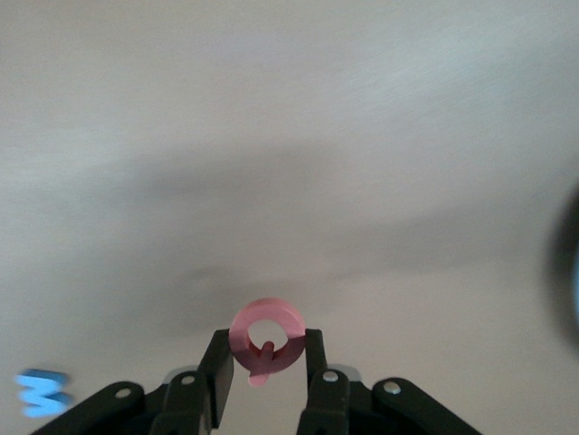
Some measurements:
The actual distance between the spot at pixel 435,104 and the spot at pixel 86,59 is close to 0.220m.
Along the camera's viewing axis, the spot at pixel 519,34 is 0.207m out.
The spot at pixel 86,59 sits 0.220m from the camera.
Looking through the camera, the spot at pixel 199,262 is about 0.248m away.
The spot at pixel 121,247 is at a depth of 0.247m.
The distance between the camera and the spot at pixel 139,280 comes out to 0.252m.
